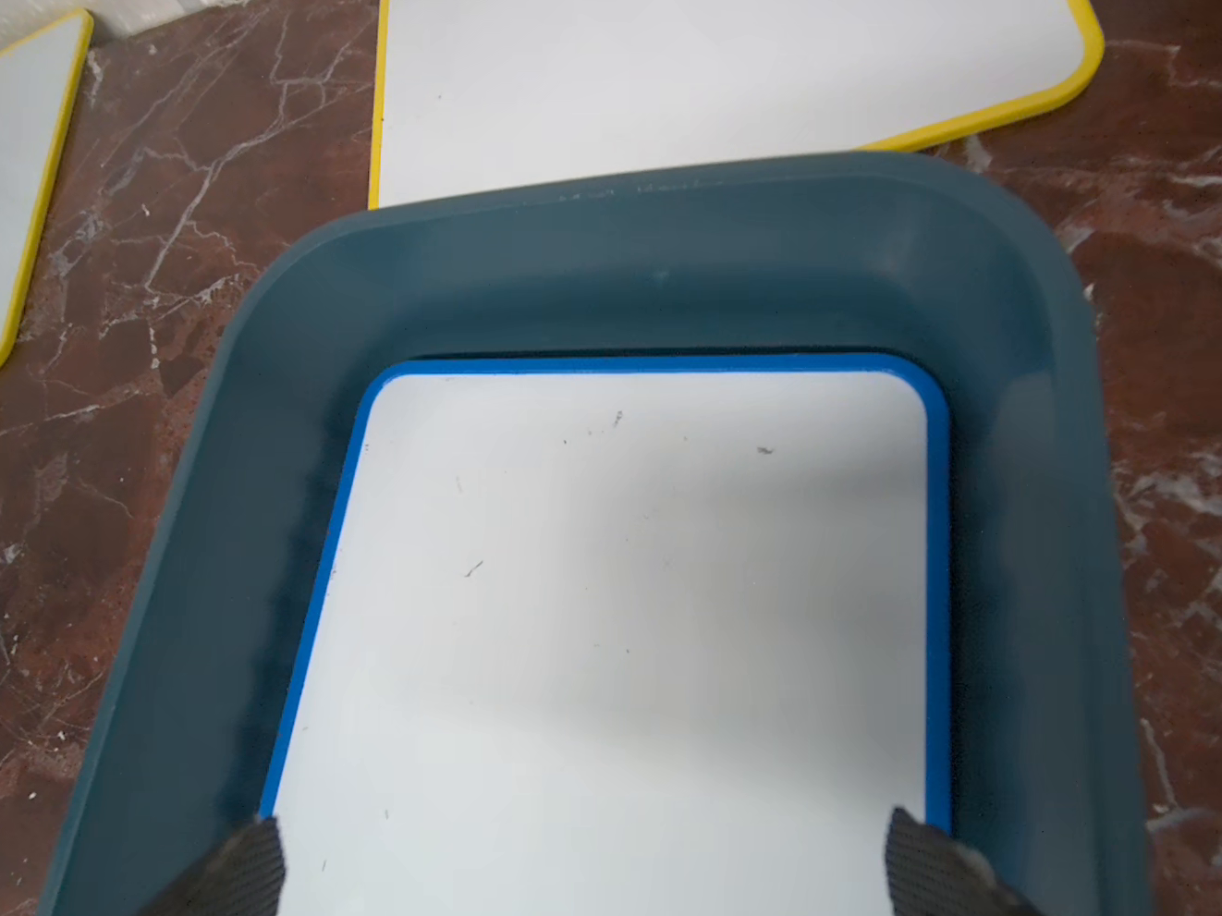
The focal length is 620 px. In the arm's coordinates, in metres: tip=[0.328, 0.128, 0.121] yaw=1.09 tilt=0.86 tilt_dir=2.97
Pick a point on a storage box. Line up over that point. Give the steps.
Storage box: pixel (173, 531)
Where the gripper would land: (689, 798)
Gap right in the picture ≈ -0.152 m
Gap up in the picture ≈ 0.072 m
Picture right, in the arm's axes = (cos(yaw), sin(yaw)) = (cos(1.09), sin(1.09)) = (0.462, 0.887)
Picture up, in the arm's axes = (-sin(yaw), cos(yaw)) = (-0.887, 0.462)
Move = gap right · picture right + gap up · picture up = -0.152 · (0.462, 0.887) + 0.072 · (-0.887, 0.462) = (-0.134, -0.102) m
Target = tip + move = (0.328, 0.128) + (-0.134, -0.102) = (0.194, 0.026) m
Length of the move = √((-0.134)² + (-0.102)²) = 0.168 m
Lined up before moving (within 0.02 m)? 0.168 ≥ 0.02, so no
